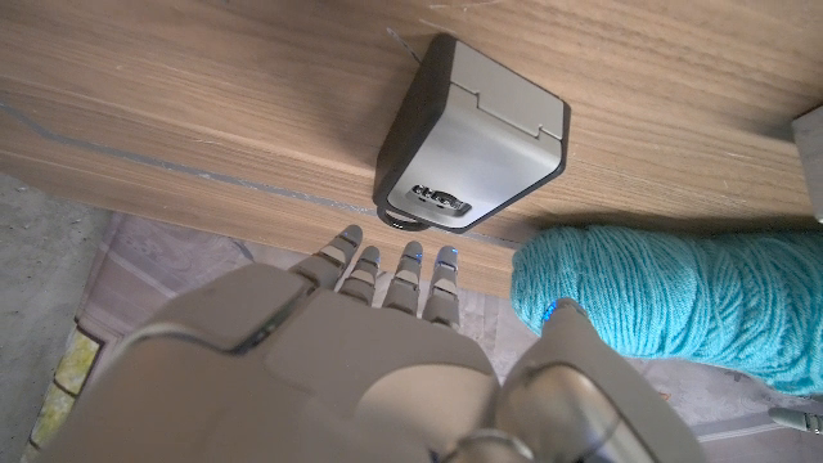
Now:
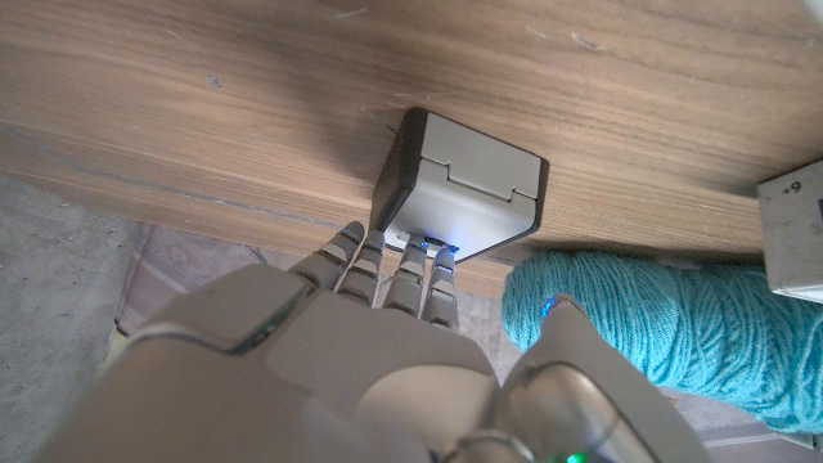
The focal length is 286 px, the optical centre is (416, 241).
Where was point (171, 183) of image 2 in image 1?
[152, 151]
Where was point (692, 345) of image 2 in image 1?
[710, 313]
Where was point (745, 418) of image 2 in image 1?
[732, 412]
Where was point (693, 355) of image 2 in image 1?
[712, 323]
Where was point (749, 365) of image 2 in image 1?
[767, 331]
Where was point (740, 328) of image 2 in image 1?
[758, 294]
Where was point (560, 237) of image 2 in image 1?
[573, 206]
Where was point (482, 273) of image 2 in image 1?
[483, 260]
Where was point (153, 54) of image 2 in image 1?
out of view
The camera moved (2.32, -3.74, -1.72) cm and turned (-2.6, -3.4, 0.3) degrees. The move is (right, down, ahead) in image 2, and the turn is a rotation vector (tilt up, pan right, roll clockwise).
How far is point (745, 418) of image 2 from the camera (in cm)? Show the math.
In image 1: (732, 412)
Lens distortion: small, but non-square pixels can throw off triangulation
Depth by eye ≈ 61.4 cm
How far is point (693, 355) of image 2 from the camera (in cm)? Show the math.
In image 1: (712, 323)
Lens distortion: small, but non-square pixels can throw off triangulation
Depth by eye ≈ 22.2 cm
